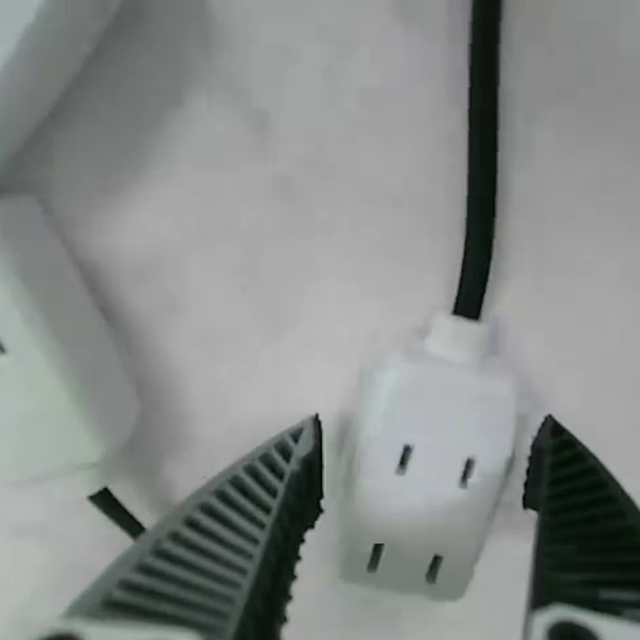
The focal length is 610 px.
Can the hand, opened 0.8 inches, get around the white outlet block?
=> No
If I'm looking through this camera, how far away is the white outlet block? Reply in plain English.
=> Measured from the camera, the white outlet block is 4.9 inches away.
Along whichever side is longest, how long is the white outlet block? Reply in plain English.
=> Along its longest axis, the white outlet block measures 2.4 inches.
